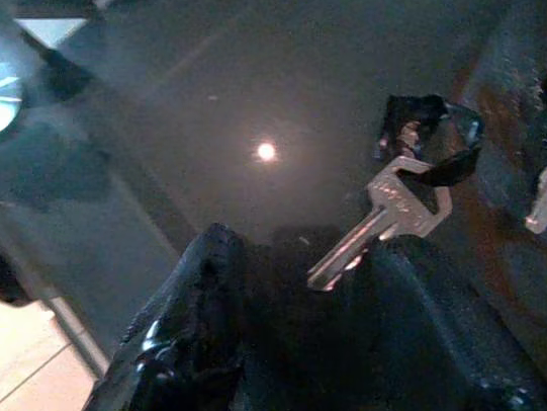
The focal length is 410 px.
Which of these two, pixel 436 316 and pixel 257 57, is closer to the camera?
pixel 436 316

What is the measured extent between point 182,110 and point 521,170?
9.0 centimetres

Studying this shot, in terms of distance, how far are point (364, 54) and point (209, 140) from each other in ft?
0.16

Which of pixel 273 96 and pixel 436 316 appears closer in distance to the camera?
pixel 436 316

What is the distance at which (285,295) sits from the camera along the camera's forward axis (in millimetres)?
100

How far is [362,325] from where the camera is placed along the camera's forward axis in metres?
0.09

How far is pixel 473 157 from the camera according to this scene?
93 millimetres

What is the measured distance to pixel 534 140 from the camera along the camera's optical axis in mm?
97

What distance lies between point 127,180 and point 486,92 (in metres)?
0.10

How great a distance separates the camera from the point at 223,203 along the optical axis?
0.363 ft

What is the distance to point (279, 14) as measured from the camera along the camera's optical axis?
0.394 ft

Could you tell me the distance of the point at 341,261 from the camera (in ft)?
0.33

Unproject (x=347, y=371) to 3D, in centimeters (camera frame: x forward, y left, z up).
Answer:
(9.1, -1.7, -3.7)

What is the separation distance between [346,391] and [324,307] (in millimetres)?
19

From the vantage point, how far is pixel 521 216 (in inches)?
3.80

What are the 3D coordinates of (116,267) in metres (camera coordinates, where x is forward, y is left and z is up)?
(0.110, 0.042, -0.017)

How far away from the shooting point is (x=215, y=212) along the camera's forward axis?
0.11 m

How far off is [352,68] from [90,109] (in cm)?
7.6

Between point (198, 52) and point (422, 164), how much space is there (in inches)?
2.86

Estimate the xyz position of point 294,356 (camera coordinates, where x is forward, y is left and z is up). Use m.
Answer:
(0.096, -0.005, -0.036)
